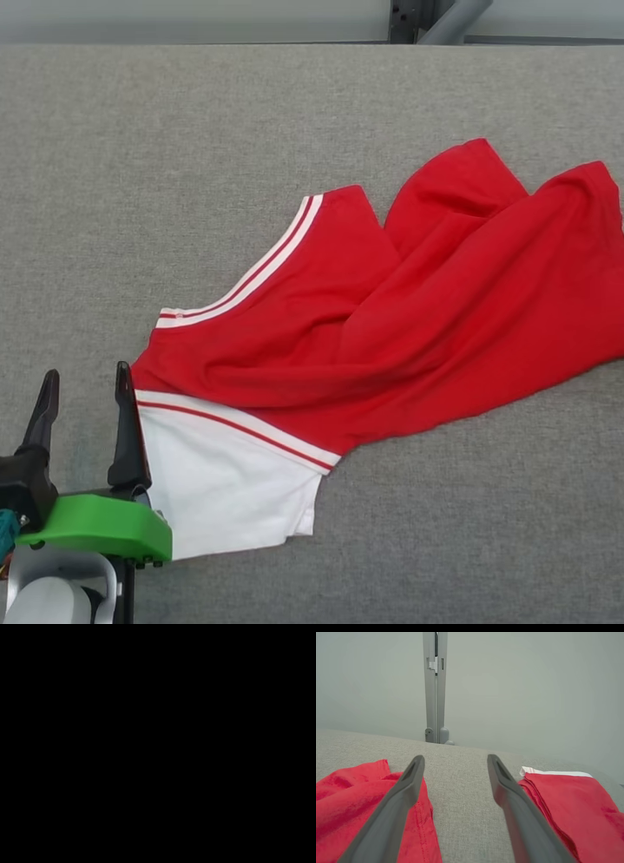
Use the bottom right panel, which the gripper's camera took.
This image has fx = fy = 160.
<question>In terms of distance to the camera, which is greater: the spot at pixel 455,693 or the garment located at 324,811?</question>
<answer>The spot at pixel 455,693</answer>
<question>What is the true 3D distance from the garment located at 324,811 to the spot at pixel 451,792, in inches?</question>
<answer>About 6 in</answer>
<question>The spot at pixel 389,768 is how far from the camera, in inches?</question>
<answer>About 10 in</answer>
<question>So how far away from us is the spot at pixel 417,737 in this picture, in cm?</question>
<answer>About 69 cm</answer>
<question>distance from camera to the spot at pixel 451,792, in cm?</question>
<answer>About 24 cm</answer>
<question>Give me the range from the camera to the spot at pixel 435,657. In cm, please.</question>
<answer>About 52 cm</answer>
